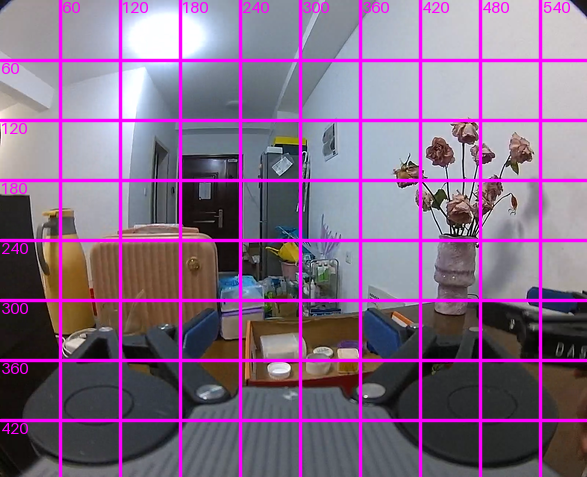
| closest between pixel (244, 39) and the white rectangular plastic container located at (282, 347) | The white rectangular plastic container located at (282, 347). |
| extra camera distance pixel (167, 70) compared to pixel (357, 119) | 0.58 m. |
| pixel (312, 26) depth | 1.68 m. |
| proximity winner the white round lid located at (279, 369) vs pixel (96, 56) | The white round lid located at (279, 369). |
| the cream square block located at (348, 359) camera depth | 0.45 m. |
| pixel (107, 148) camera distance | 2.24 m. |
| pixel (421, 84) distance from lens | 1.05 m. |
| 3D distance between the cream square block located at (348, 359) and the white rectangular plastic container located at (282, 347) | 0.12 m. |
